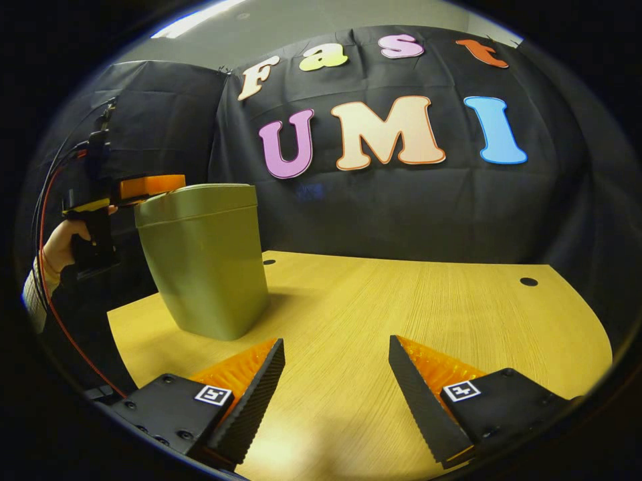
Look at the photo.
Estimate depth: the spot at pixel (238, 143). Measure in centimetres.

91.4 cm

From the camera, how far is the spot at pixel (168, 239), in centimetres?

27.8 cm

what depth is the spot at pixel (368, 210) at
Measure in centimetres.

72.7 cm

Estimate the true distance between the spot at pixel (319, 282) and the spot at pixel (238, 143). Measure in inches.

34.3 in

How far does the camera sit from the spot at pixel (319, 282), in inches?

23.8 in

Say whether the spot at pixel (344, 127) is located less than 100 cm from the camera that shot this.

yes

